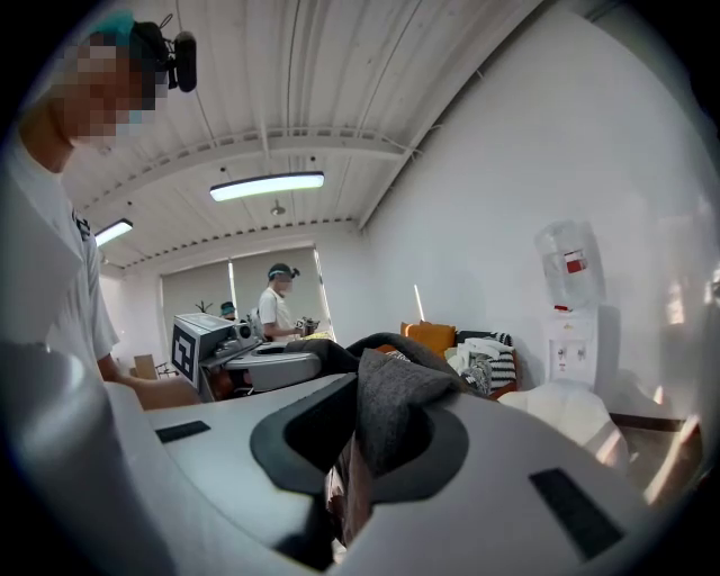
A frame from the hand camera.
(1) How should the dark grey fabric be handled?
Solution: Grip a fold gently and lift slowly
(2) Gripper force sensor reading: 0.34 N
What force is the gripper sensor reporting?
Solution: 0.34 N
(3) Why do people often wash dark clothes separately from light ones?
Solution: Dye from dark clothes can run and stain the lighter ones.
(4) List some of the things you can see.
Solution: People, gripper, fabric, water dispenser, ceiling lights
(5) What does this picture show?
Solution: A gripper is close to dark grey fabric in a white room where people wearing head-mounted gear are working, with a water dispenser by the wall.
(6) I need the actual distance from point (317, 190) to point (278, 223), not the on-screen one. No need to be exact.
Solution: 1.0 metres.
